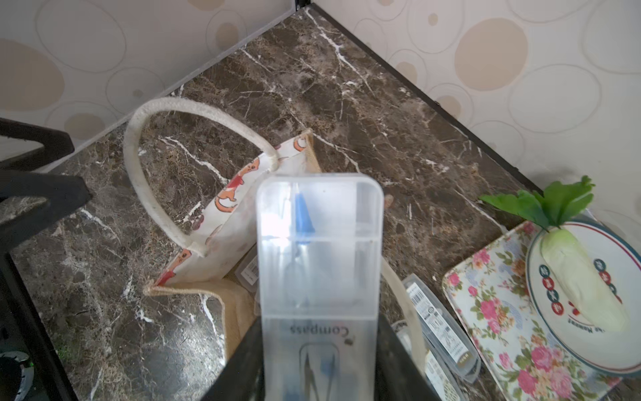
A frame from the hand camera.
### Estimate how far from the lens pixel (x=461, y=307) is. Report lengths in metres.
Around 0.34 m.

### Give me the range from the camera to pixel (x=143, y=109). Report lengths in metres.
Looks like 0.18 m.

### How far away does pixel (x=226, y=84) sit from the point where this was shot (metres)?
Approximately 0.46 m.

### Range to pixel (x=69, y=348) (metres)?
Roughly 0.31 m.

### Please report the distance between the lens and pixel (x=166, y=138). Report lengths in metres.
Close to 0.42 m.

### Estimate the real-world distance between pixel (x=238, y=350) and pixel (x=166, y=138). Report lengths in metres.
About 0.46 m apart.

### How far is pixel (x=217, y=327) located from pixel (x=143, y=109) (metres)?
0.28 m or so.

